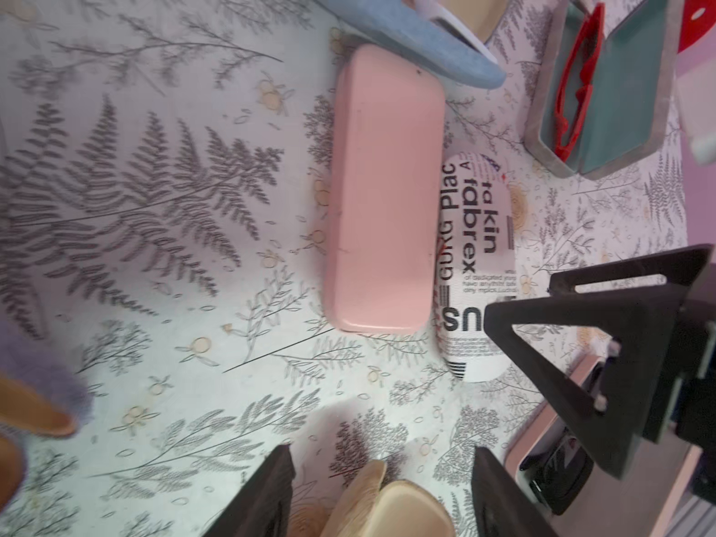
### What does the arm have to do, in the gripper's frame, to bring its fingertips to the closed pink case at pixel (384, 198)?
left: 0.004 meters, up: 0.046 meters, forward: 0.125 meters

